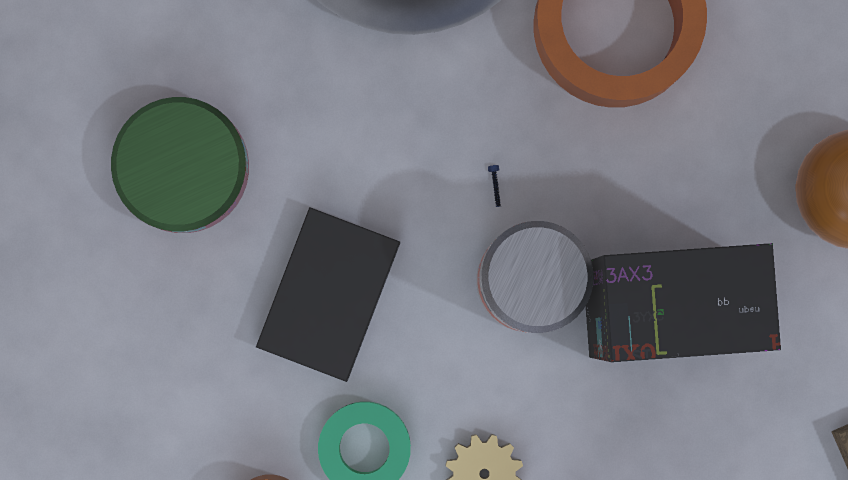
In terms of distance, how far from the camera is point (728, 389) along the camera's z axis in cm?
137.0

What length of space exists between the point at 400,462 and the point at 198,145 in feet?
0.776

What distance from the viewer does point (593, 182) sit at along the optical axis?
137.5 centimetres

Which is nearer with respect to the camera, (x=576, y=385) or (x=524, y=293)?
(x=524, y=293)

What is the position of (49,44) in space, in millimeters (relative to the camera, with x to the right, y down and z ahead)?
(-241, -126, 1378)

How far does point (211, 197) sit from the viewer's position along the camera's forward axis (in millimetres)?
1339

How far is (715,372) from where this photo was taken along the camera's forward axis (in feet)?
4.496

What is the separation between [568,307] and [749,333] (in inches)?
4.26

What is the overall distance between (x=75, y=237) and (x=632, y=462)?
0.385m

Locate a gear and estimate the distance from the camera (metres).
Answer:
(484, 459), 1.351 metres

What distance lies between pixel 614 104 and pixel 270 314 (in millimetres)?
255

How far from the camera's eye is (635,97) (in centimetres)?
132.9

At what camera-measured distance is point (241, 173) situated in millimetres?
1342

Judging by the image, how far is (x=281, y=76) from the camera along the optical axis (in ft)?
4.518

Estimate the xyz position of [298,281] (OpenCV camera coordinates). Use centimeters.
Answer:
(-7.9, 2.6, 134.8)

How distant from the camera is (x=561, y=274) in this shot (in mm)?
1251
